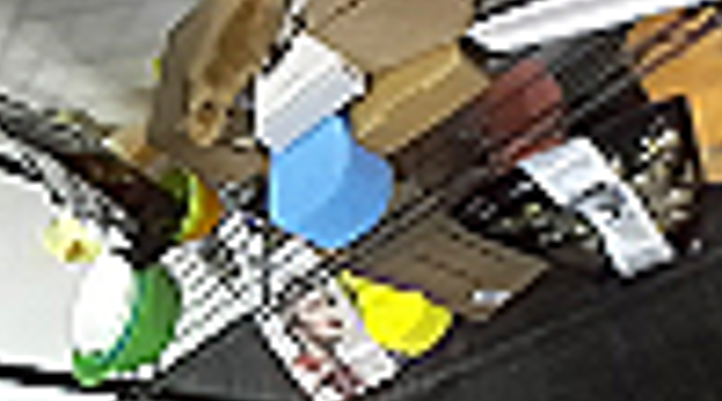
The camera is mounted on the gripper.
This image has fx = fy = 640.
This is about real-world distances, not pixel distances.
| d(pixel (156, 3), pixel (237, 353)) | 44.8 inches |
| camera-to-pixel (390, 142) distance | 23.6 inches |
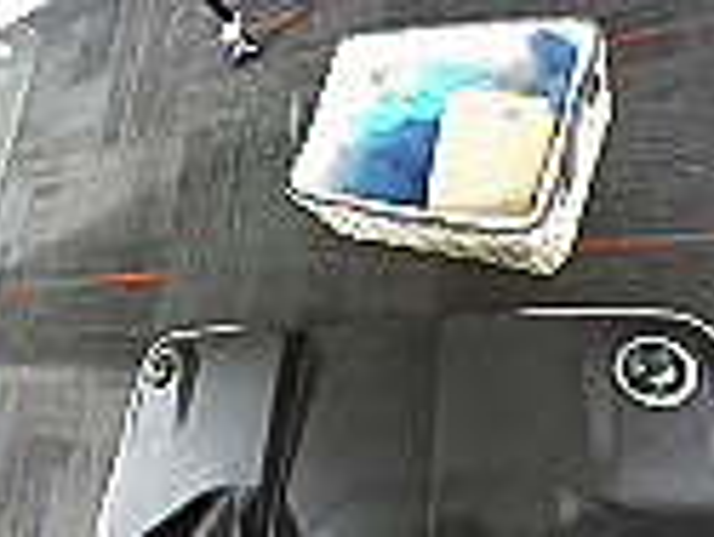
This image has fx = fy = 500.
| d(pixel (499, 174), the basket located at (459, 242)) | 4.1 inches |
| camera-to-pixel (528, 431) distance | 17.5 inches |
